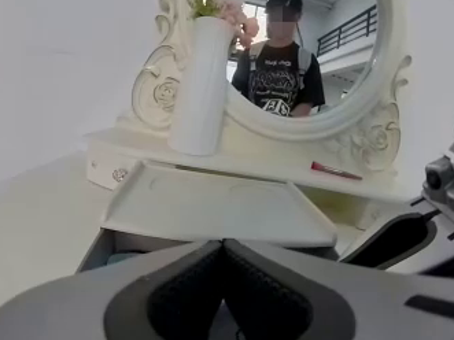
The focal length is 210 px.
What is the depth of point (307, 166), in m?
0.44
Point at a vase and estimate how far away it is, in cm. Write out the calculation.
Location: (198, 118)
Edges: (182, 82), (225, 90)
Apparent size = √((225 − 182)² + (90 − 82)²) = 44 px
True size ≈ 7.4 cm
Distance from the camera = focal length × true size / apparent size = 210 × 7.4 / 44 = 35.3 cm
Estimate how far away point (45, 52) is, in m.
0.42
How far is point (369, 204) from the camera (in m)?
0.36
